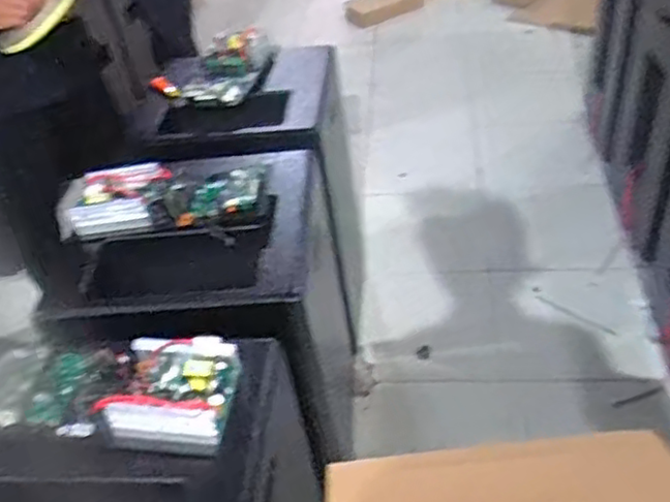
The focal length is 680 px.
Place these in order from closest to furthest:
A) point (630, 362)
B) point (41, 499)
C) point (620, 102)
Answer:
point (41, 499) < point (630, 362) < point (620, 102)

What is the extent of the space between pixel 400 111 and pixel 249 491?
2046 millimetres

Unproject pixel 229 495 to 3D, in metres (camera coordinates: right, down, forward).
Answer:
(-0.124, 0.286, 0.800)

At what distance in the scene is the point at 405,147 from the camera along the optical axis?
270.0 centimetres

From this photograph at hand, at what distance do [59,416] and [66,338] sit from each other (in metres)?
0.204

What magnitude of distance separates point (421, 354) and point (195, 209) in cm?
80.6

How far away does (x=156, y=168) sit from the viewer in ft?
3.903

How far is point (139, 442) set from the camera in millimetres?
807

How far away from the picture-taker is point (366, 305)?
182.5 cm

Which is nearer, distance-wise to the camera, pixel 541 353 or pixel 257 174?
pixel 257 174

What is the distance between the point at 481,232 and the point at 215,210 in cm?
135.2

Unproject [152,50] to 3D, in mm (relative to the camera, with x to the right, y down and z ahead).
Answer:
(-606, -668, 2271)

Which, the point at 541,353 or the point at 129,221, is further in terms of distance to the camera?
the point at 541,353

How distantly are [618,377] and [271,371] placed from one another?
1.097 meters

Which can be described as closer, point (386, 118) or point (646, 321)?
point (646, 321)

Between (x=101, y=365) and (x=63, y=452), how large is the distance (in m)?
0.113

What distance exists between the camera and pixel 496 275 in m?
1.837

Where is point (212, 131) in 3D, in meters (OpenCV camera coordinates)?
(-0.259, -0.252, 1.443)

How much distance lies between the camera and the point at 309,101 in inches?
55.19

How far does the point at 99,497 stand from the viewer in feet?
2.692

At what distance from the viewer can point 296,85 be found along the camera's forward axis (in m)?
1.455

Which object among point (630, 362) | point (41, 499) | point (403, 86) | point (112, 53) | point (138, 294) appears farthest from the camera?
point (403, 86)

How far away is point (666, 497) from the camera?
2.401ft
